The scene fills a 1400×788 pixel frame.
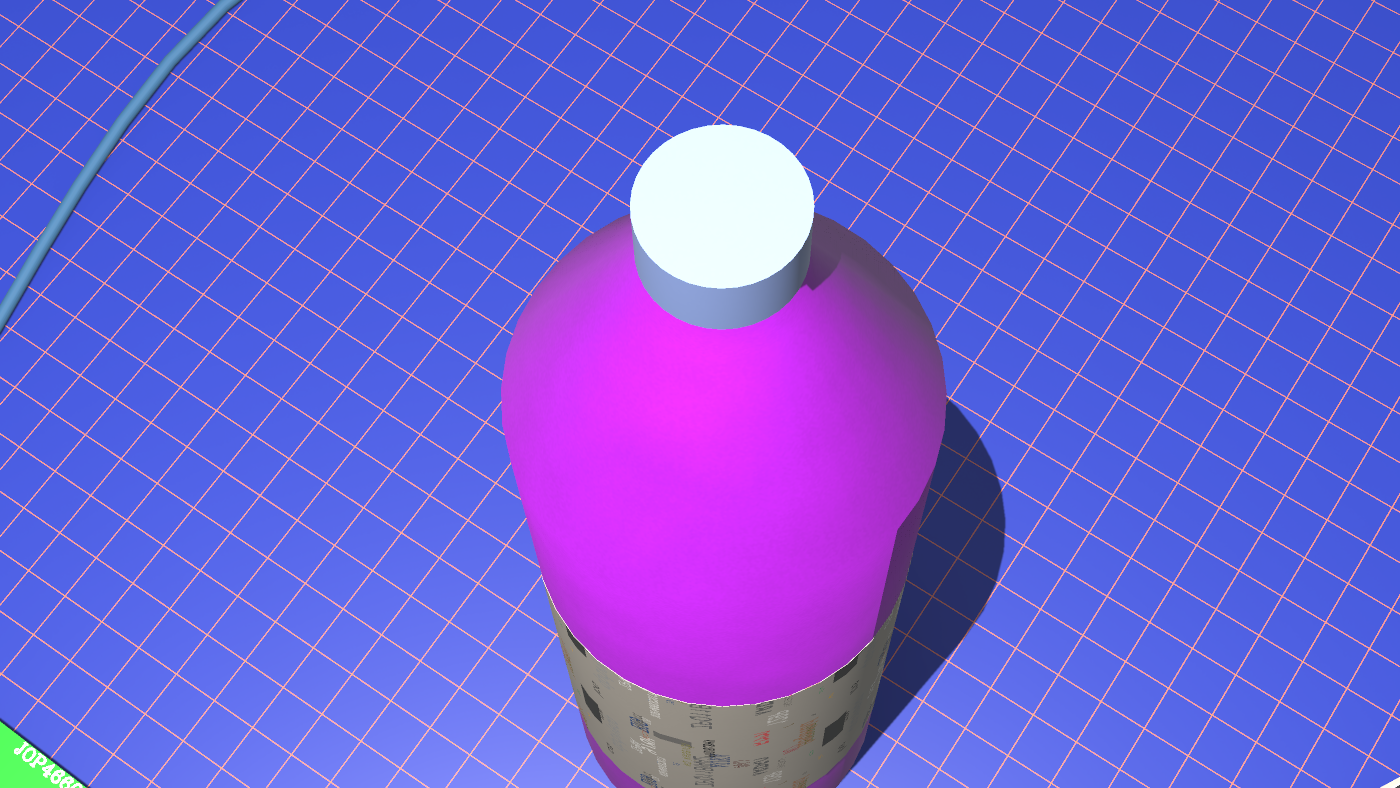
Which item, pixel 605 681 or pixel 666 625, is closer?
pixel 666 625

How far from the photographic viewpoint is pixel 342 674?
62.9 cm

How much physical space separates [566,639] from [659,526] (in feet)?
0.38

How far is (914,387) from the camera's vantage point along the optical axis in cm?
39.6

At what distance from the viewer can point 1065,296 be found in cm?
67.4

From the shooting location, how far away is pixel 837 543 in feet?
1.28

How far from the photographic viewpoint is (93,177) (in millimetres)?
694

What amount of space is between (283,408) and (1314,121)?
1.160 ft

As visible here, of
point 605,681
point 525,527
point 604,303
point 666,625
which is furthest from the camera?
point 525,527

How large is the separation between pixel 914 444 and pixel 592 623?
8.7 cm

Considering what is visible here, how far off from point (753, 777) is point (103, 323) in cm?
27.7

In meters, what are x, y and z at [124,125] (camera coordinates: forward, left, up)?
(0.699, 0.193, 0.090)

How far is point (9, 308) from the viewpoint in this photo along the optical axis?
2.210 feet

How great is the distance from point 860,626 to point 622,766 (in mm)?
144

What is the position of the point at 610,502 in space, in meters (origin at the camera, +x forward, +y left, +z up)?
(0.386, 0.017, -0.020)

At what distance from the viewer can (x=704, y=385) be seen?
360 mm

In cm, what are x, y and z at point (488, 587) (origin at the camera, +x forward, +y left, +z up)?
(63.9, 6.5, -5.9)

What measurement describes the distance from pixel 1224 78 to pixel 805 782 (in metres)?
0.29

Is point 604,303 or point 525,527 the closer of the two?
point 604,303

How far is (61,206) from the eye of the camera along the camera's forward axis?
2.253ft

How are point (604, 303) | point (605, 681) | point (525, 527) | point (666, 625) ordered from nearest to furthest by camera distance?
point (604, 303), point (666, 625), point (605, 681), point (525, 527)

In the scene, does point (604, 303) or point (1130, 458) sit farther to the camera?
point (1130, 458)

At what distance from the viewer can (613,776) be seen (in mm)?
601
